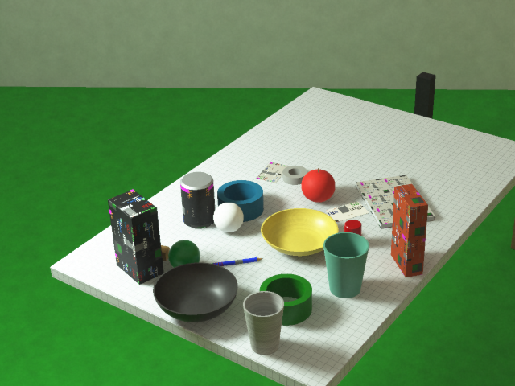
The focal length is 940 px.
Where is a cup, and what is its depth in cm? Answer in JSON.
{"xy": [264, 321], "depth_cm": 168.6}
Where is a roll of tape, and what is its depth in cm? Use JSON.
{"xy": [294, 174], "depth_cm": 229.0}
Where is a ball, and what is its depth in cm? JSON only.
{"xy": [183, 253], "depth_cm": 192.8}
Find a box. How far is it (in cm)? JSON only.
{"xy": [136, 236], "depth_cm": 187.4}
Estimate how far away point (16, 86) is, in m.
4.977
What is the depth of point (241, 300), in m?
1.882
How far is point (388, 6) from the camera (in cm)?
458.1
